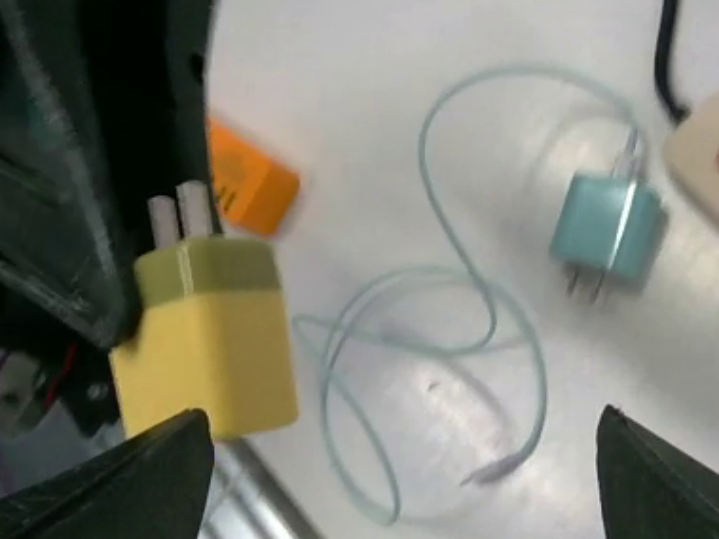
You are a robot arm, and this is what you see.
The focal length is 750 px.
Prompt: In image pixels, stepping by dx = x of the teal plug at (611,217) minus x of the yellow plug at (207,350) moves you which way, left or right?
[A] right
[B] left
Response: [A] right

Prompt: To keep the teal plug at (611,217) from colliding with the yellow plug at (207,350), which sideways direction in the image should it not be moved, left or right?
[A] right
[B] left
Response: [B] left

